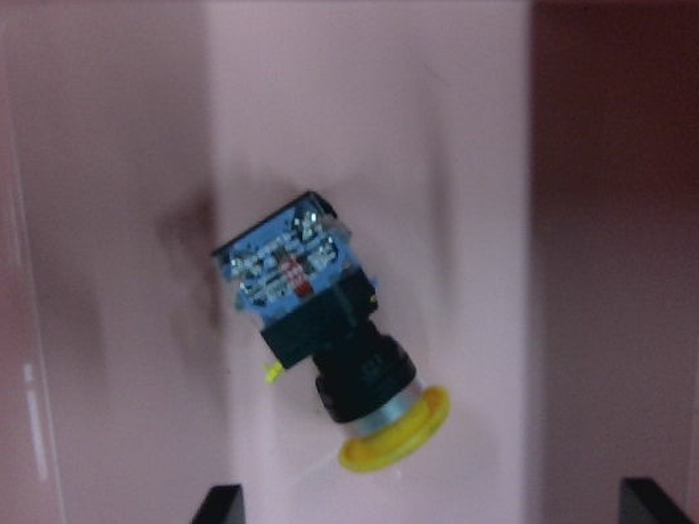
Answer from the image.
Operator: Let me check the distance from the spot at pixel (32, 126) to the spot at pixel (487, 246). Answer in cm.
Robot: 14.3 centimeters.
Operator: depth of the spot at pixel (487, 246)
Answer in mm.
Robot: 197 millimeters.
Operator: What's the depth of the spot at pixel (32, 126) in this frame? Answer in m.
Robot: 0.188 meters.
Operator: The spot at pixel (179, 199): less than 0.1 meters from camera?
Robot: No.
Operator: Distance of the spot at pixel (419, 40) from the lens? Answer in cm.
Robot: 18.7 centimeters.
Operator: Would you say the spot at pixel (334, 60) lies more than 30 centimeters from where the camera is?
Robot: No.
